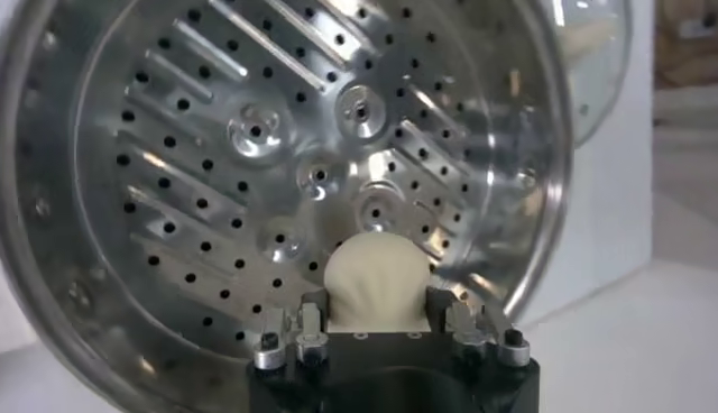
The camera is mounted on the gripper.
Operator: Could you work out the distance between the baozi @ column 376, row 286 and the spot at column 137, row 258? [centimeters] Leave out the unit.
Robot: 14.7
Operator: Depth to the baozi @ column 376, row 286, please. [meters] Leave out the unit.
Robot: 0.228
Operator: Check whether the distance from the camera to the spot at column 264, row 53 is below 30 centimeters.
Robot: yep
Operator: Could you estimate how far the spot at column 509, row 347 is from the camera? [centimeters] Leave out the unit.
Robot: 14.9
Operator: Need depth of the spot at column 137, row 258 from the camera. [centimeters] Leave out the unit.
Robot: 22.5
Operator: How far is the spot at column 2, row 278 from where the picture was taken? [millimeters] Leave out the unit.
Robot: 158
